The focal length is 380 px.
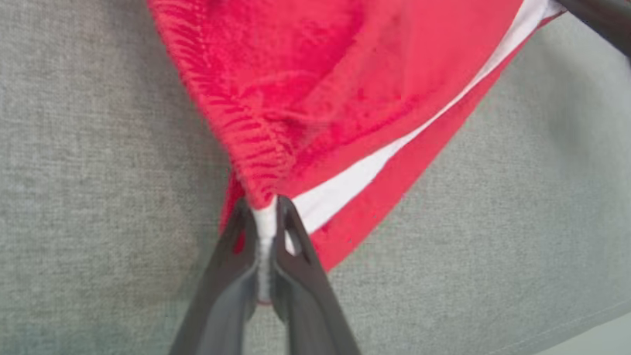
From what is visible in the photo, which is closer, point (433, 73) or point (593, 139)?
point (433, 73)

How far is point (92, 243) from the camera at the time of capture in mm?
95

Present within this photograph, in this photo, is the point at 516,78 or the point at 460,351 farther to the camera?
the point at 516,78

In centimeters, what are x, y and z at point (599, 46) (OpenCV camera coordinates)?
(26.0, -12.1, 38.4)

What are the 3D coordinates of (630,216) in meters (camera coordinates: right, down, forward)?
(0.252, 0.031, 0.335)

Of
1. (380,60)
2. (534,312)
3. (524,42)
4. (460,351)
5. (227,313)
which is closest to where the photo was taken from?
(227,313)

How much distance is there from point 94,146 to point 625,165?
0.401 metres

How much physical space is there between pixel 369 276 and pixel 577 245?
0.188 meters

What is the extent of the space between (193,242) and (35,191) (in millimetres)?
47

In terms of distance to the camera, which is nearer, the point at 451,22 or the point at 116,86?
the point at 116,86

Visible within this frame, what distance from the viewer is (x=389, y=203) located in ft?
0.538

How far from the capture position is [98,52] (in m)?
0.104

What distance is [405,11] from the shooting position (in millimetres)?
182

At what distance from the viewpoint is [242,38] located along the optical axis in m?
0.128

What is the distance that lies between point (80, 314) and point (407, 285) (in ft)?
0.418

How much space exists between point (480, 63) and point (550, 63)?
0.104 metres

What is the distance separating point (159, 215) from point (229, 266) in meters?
0.042

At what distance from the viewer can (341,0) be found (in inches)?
5.87

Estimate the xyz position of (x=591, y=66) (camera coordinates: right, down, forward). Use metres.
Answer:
(0.229, -0.093, 0.349)

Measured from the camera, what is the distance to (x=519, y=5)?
246 mm

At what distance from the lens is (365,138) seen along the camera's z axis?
0.515ft

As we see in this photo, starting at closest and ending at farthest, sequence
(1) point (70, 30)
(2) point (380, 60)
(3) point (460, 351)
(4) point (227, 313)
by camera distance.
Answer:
(4) point (227, 313) → (1) point (70, 30) → (2) point (380, 60) → (3) point (460, 351)

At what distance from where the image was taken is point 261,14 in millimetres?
130
